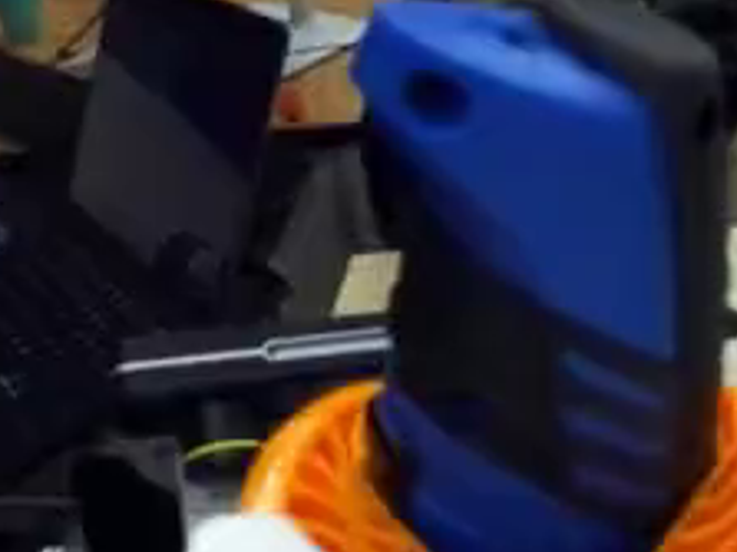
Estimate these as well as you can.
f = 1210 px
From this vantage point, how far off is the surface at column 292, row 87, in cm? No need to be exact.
Roughly 160 centimetres from the viewpoint.
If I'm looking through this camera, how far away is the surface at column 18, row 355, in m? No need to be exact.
I'd estimate 0.92 metres.
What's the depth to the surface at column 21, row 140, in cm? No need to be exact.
Around 154 centimetres.
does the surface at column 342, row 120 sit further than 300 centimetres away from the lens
no
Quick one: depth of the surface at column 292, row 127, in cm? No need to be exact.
The camera is 151 centimetres from the surface at column 292, row 127.
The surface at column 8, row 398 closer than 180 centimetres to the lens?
yes
